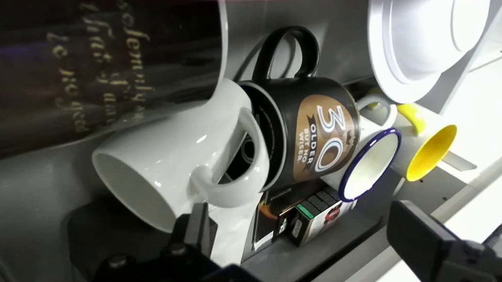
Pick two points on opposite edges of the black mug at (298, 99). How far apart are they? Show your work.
Actual size ≈ 11.8 cm
Opposite edges: (283, 28), (316, 178)
Size in the image = √((316 − 283)² + (178 − 28)²) = 154 px
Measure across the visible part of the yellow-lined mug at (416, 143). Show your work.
Actual size ≈ 7.8 cm
Opposite edges: (403, 176), (430, 112)
Size in the image = √((430 − 403)² + (176 − 112)²) = 69 px
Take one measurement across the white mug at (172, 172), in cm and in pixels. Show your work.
Actual size ≈ 10.7 cm
Opposite edges: (119, 200), (259, 128)
Size in the image = √((259 − 119)² + (200 − 128)²) = 157 px
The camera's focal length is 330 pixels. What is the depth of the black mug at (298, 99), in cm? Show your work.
Depth = focal length × actual size ÷ size in the image = 330 × 11.8 ÷ 154 = 25.3 cm
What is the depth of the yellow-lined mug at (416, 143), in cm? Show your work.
Depth = focal length × actual size ÷ size in the image = 330 × 7.8 ÷ 69 = 37.3 cm
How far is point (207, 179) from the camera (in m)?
0.18
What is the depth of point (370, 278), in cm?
31.2
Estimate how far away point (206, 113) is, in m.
0.20
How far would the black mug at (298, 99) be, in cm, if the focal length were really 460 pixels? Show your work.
Depth = focal length × actual size ÷ size in the image = 460 × 11.8 ÷ 154 = 35.2 cm
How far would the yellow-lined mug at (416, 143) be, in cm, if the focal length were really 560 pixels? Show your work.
Depth = focal length × actual size ÷ size in the image = 560 × 7.8 ÷ 69 = 63.3 cm
